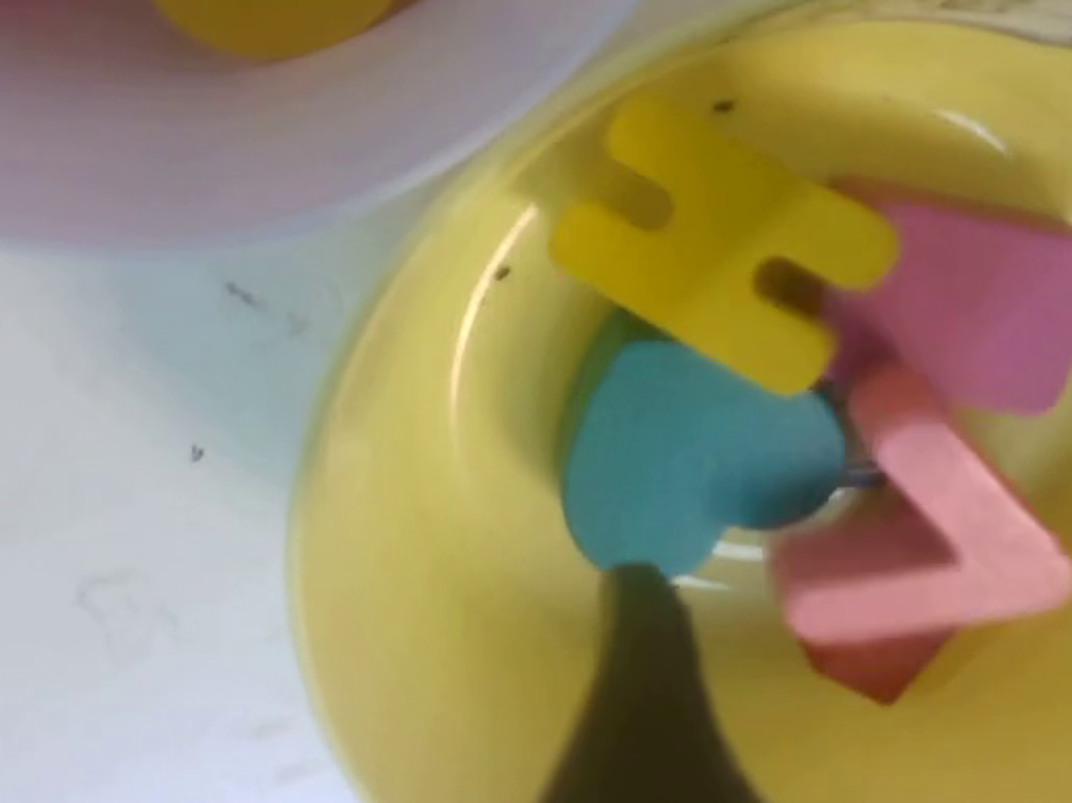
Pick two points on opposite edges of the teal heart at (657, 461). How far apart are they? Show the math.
Actual size ≈ 3.3 cm
Edges: (576, 431), (804, 516)
Size in pixels = √((804 − 576)² + (516 − 431)²) = 243 px
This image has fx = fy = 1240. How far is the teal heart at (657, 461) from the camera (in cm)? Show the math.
Distance from the camera = focal length × actual size ÷ size in pixels = 1240 × 3.3 ÷ 243 = 16.8 cm
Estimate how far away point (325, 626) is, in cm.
14.7
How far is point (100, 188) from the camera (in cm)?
12.2
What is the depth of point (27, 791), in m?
0.203
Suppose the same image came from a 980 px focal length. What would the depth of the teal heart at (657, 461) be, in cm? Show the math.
Distance from the camera = focal length × actual size ÷ size in pixels = 980 × 3.3 ÷ 243 = 13.3 cm
